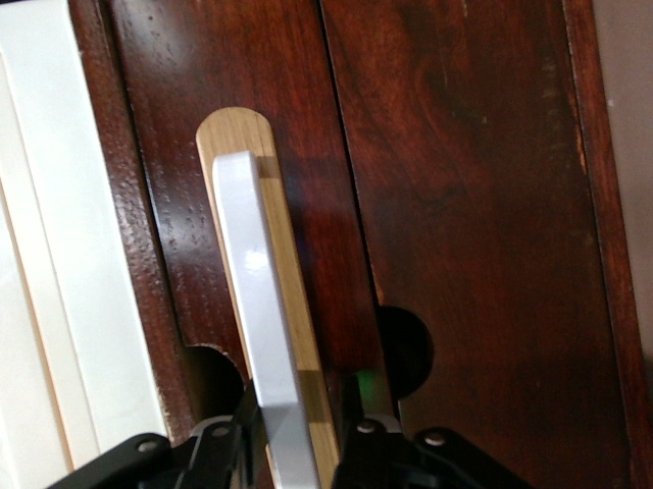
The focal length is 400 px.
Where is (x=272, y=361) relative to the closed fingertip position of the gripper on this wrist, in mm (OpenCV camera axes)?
(-6, -17, -37)

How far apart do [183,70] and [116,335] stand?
10.8 cm

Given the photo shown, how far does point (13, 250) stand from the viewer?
154 mm

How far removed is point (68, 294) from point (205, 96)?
9.5cm

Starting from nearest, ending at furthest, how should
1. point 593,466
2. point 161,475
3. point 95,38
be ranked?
1. point 161,475
2. point 95,38
3. point 593,466

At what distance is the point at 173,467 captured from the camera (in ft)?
0.348

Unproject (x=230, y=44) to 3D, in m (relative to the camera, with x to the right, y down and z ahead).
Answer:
(-0.038, -0.079, 0.150)

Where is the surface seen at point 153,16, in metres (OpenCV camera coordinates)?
(-0.067, -0.089, 0.150)

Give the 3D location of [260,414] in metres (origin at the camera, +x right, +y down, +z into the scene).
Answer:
(-0.024, 0.057, 0.136)

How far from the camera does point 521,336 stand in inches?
6.49

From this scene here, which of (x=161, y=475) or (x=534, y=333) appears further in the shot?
(x=534, y=333)

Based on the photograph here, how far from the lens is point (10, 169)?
15.1 cm

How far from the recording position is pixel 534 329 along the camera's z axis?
16.5 centimetres

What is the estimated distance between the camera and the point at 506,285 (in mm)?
163

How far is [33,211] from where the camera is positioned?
0.153m

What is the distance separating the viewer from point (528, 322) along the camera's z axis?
0.540 feet

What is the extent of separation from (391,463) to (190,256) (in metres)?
0.105

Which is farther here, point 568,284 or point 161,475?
point 568,284

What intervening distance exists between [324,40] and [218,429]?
14.2 cm

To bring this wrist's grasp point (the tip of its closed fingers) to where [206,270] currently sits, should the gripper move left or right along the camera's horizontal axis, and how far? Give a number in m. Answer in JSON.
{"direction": "left", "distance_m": 0.037}

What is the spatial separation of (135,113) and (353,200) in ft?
0.297

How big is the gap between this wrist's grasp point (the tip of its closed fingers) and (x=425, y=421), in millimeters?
57

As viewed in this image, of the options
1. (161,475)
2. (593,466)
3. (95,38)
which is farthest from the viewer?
(593,466)

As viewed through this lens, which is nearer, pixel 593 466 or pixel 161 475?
pixel 161 475

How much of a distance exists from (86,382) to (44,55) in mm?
128

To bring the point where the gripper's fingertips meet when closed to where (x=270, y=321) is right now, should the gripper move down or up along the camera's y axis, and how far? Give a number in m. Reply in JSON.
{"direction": "up", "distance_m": 0.030}

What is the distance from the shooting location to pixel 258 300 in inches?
4.89
